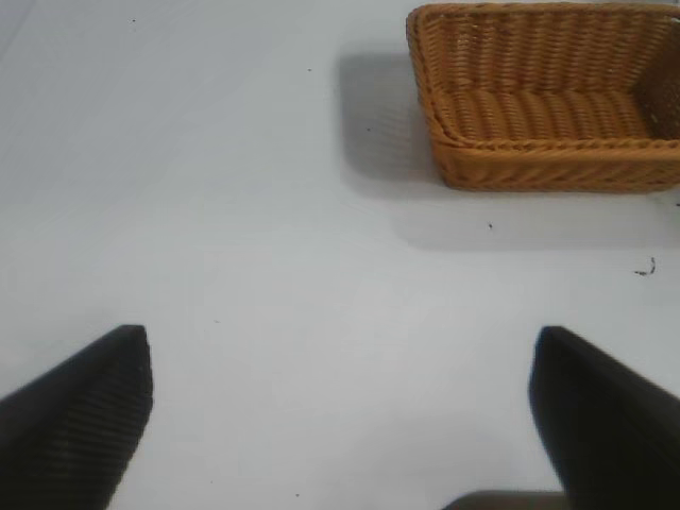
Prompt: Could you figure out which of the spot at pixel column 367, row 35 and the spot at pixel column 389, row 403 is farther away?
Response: The spot at pixel column 367, row 35

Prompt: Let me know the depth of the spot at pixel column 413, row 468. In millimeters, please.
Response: Roughly 313 millimeters

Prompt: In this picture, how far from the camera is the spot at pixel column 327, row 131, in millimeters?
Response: Roughly 472 millimeters

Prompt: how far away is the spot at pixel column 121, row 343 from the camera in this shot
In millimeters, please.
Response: Roughly 109 millimeters

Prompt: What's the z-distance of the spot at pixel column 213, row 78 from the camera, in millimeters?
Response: Roughly 498 millimeters

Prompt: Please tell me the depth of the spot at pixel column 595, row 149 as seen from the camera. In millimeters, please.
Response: Roughly 374 millimeters

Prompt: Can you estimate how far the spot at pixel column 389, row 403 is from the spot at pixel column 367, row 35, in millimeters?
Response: Roughly 375 millimeters

